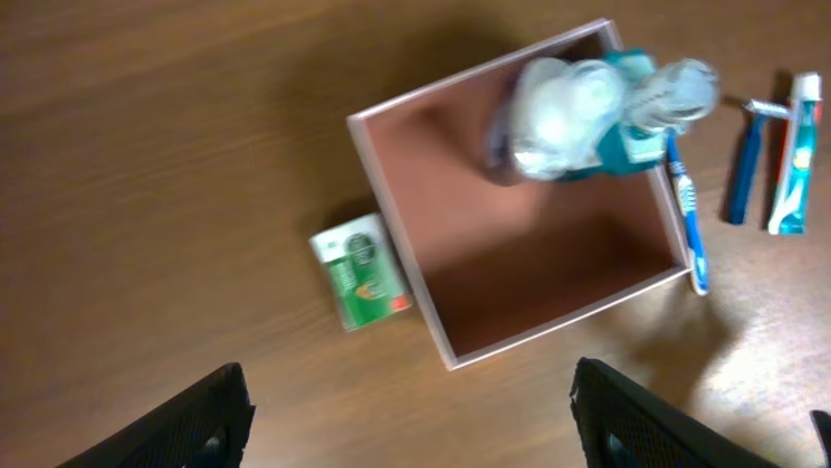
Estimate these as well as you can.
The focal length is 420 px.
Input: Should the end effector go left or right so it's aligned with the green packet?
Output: left
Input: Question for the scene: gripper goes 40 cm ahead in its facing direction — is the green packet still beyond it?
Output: no
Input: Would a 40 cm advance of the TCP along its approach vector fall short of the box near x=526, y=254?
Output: no
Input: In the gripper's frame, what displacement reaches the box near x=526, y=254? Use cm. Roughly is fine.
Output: right 10 cm / down 11 cm / forward 27 cm
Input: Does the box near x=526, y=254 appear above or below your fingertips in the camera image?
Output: above
